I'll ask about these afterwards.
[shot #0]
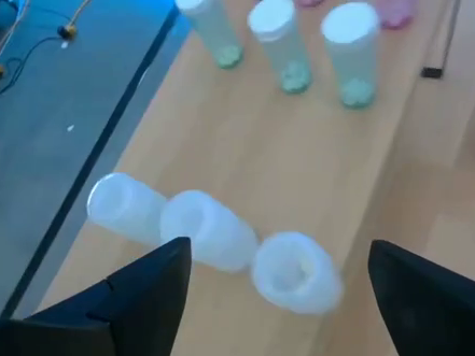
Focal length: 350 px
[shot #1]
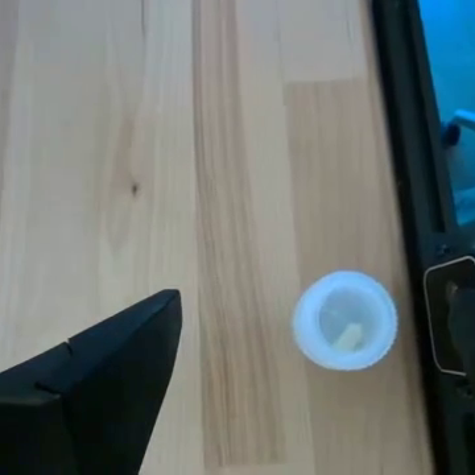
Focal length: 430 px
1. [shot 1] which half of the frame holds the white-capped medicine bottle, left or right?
right
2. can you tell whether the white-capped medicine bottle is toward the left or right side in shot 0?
right
